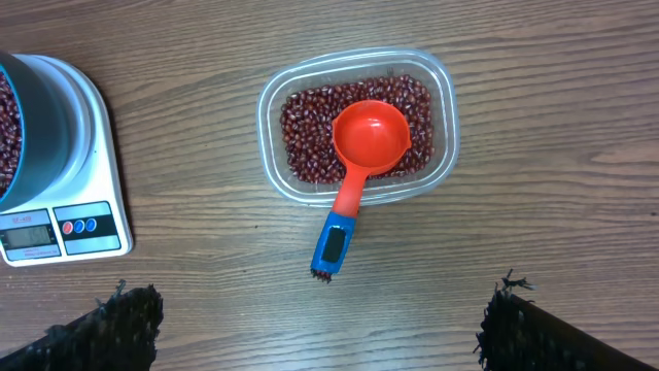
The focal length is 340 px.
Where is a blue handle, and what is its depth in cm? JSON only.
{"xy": [333, 245], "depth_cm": 25.6}
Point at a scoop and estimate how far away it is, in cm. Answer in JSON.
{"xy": [372, 129], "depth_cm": 28.6}
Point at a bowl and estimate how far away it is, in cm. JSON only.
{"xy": [348, 66], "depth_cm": 26.7}
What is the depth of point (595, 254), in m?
0.322
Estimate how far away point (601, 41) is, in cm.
30.8
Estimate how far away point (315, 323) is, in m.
0.358
